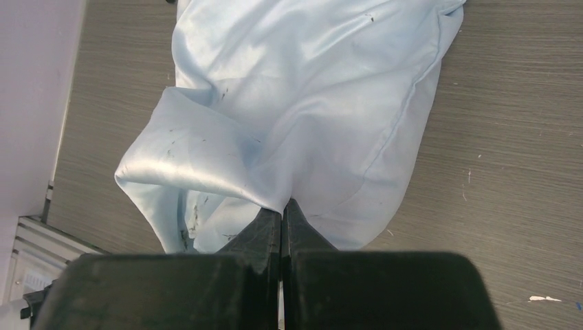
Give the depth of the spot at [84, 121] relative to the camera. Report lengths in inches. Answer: 22.7 inches
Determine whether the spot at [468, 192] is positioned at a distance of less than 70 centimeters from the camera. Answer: Yes
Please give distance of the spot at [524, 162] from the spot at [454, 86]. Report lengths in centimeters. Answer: 11.4 centimeters
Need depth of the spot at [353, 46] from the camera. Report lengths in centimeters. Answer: 28.2 centimeters
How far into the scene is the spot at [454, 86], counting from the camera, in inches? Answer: 13.9 inches
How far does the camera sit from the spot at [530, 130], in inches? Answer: 12.9 inches
